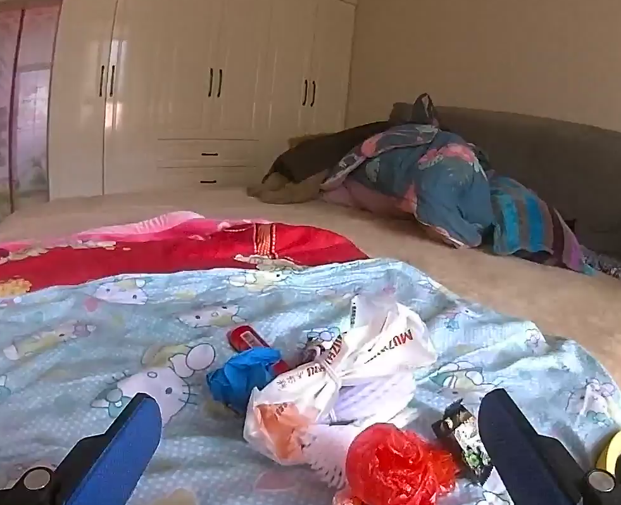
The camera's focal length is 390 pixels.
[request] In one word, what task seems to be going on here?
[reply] Tidying
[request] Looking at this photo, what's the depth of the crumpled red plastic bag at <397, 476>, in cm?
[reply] 20.4
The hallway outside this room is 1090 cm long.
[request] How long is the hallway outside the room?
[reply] The hallway is 1090 cm long.
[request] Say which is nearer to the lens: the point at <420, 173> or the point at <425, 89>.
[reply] point at <420, 173>
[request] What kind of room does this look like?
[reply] It looks like a bedroom with a wall of fitted cupboards.
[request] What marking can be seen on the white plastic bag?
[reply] It has red lettering printed on it.
